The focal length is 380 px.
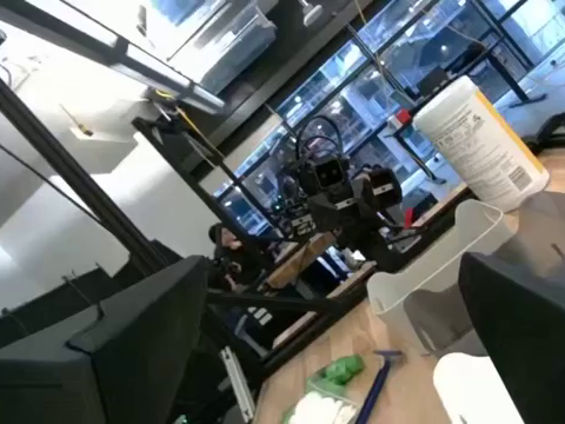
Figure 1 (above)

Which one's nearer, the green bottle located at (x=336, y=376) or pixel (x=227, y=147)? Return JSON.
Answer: {"answer": "green bottle located at (x=336, y=376)"}
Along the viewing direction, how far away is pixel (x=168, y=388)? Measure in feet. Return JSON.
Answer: {"answer_ft": 0.3}
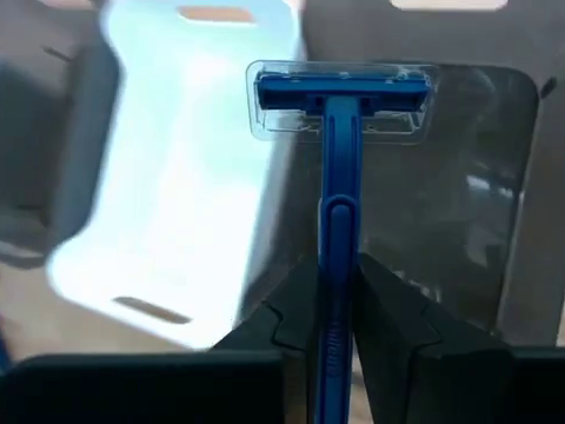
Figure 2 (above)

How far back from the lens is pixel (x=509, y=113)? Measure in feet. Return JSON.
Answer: {"answer_ft": 0.7}
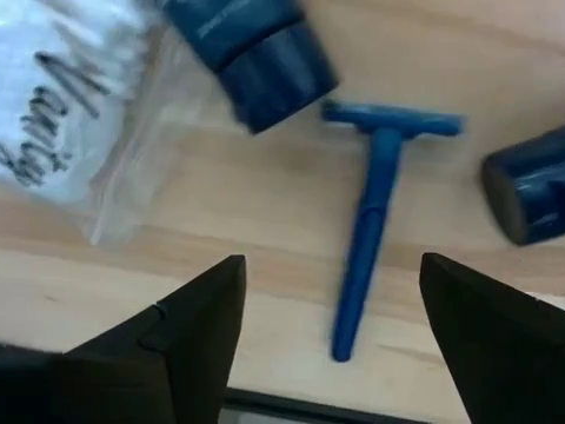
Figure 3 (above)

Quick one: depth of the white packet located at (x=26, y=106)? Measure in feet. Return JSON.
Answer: {"answer_ft": 0.4}
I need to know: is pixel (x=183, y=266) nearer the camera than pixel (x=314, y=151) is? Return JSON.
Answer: {"answer": false}
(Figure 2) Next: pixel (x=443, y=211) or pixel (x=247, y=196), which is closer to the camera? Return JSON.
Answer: {"answer": "pixel (x=443, y=211)"}
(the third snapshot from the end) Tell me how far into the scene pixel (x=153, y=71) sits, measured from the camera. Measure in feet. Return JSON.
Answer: {"answer_ft": 10.4}
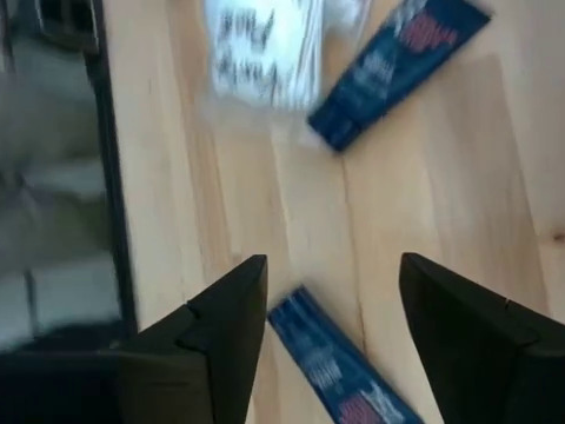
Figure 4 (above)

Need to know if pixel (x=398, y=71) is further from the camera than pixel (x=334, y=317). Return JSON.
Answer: {"answer": false}
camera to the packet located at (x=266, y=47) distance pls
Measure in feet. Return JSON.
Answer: {"answer_ft": 0.7}
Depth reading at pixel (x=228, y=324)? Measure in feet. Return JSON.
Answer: {"answer_ft": 0.2}
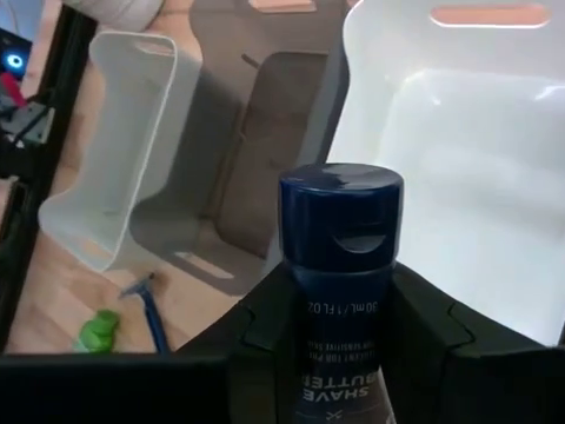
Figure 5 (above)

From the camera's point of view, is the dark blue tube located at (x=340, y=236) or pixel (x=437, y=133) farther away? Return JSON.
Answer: {"answer": "pixel (x=437, y=133)"}
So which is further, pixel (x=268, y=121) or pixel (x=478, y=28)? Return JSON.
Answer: {"answer": "pixel (x=268, y=121)"}
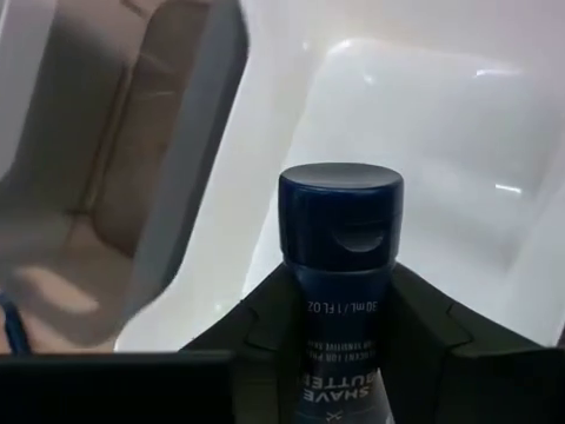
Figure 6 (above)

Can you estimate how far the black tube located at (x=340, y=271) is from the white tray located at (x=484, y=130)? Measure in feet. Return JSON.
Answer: {"answer_ft": 0.4}
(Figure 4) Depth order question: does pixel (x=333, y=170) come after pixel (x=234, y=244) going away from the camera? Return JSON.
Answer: {"answer": false}
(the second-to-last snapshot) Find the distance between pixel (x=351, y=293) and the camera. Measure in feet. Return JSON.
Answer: {"answer_ft": 0.3}
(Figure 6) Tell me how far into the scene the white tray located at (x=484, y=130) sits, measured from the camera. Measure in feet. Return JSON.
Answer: {"answer_ft": 0.6}
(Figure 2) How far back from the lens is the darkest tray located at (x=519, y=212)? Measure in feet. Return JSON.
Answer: {"answer_ft": 0.7}
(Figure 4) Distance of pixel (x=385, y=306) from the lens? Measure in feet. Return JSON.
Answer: {"answer_ft": 0.7}
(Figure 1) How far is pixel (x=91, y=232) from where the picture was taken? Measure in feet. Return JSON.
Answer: {"answer_ft": 11.0}
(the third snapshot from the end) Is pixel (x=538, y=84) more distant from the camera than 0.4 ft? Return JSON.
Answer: {"answer": true}
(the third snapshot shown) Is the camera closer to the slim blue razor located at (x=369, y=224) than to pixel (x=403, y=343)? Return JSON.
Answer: {"answer": true}
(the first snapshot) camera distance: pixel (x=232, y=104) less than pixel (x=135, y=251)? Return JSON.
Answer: {"answer": false}
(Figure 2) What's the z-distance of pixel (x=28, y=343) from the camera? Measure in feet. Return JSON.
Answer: {"answer_ft": 1.2}
